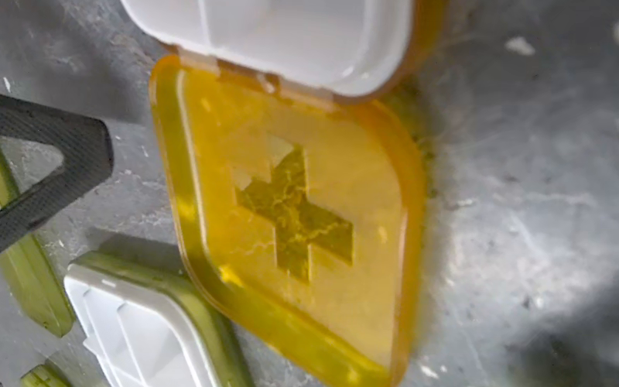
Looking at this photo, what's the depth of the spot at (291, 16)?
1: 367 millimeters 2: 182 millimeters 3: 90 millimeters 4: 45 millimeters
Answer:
3
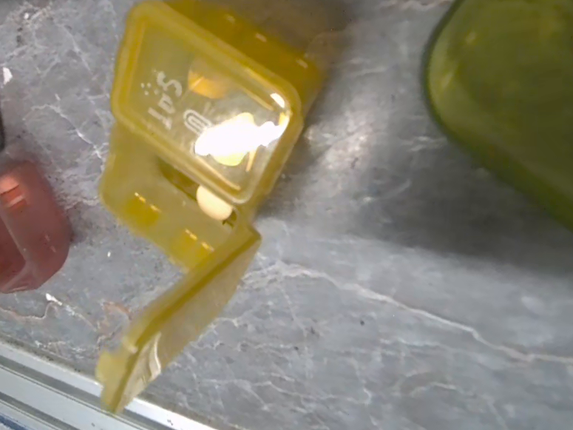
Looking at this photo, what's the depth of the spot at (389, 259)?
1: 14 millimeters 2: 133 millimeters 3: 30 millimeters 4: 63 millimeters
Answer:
2
